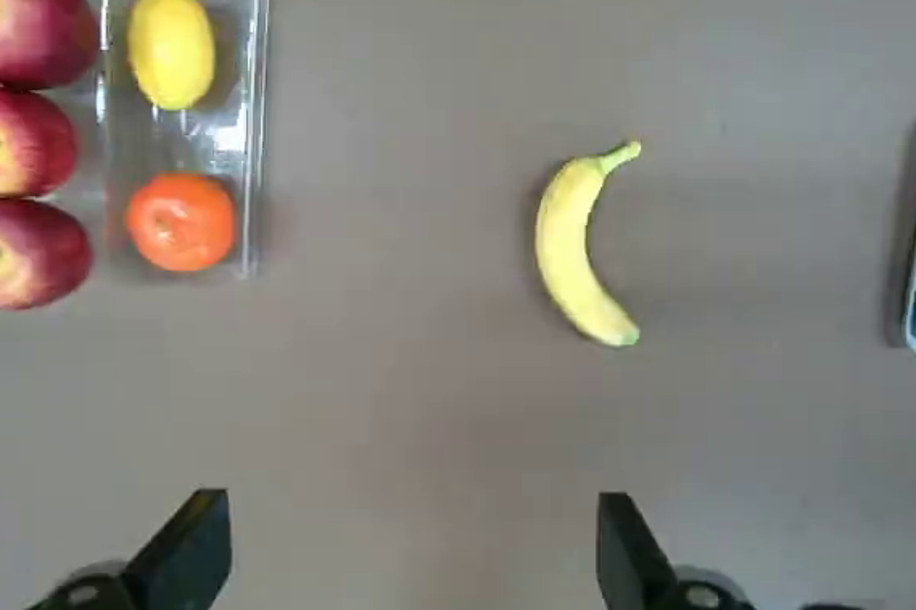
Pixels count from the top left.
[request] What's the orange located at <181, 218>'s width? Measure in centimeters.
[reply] ~7.5 centimetres
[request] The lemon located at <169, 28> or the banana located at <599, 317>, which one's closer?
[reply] The lemon
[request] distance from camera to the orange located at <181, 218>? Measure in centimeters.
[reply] ~44.6 centimetres
